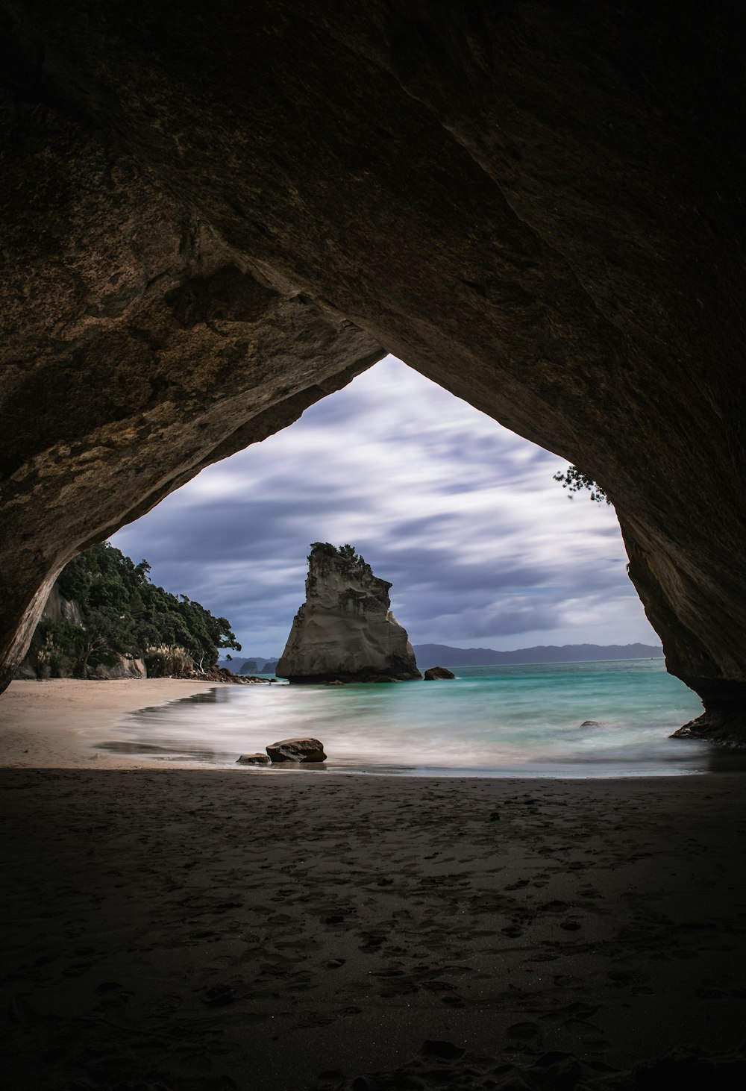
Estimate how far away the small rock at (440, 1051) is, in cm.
242.4
